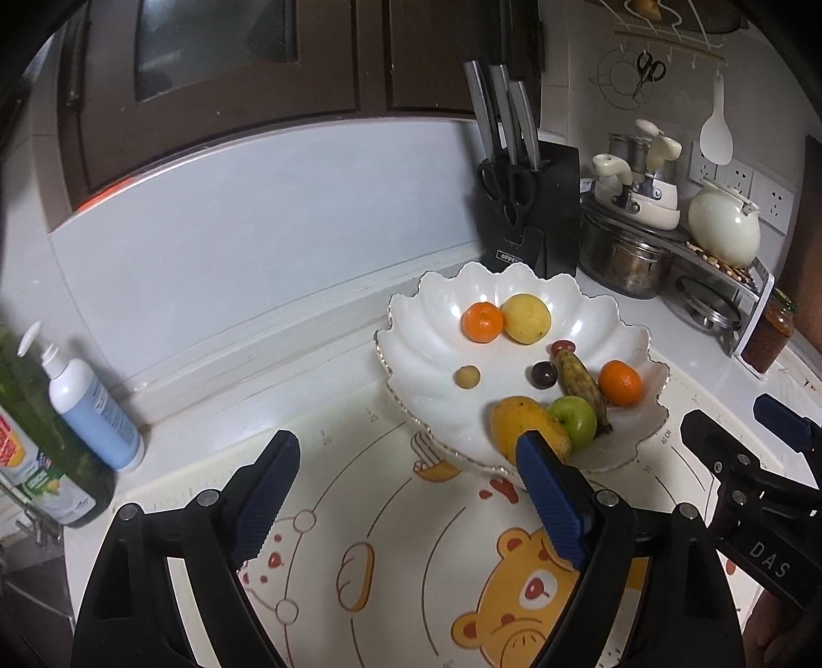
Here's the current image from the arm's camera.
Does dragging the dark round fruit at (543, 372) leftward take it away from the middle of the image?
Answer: no
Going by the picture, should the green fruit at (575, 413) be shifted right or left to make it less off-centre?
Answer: left
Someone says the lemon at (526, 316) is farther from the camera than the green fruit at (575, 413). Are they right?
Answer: yes
